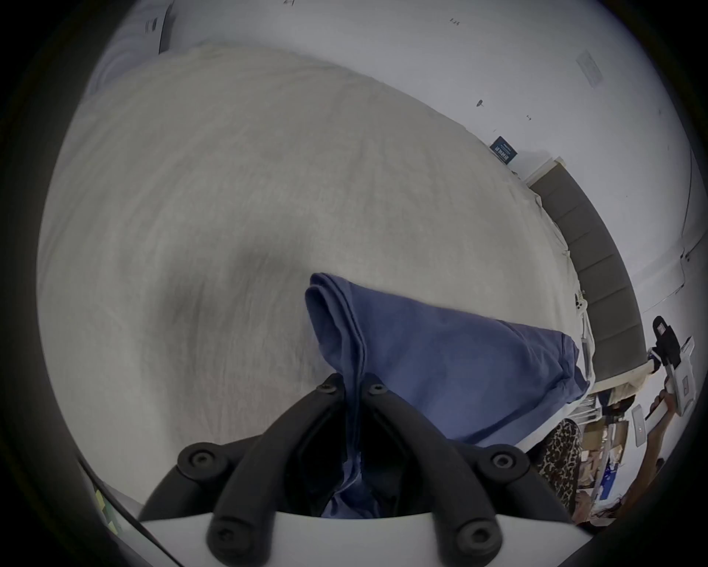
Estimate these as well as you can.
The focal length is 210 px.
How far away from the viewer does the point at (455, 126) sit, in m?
around 0.655 m
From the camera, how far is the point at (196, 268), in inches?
around 4.3 in
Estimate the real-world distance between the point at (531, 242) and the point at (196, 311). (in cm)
around 66.4 cm
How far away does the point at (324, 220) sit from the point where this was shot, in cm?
around 16.2 cm
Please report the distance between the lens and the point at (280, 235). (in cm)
around 14.2 cm
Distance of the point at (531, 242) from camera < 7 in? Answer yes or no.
no
